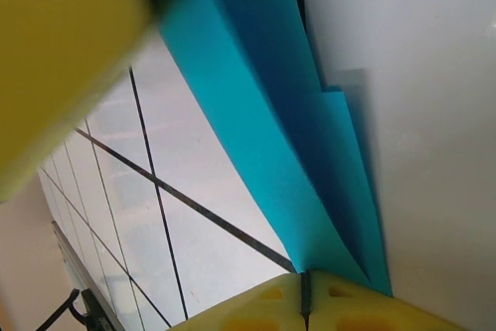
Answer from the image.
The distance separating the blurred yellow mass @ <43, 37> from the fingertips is 8 cm.
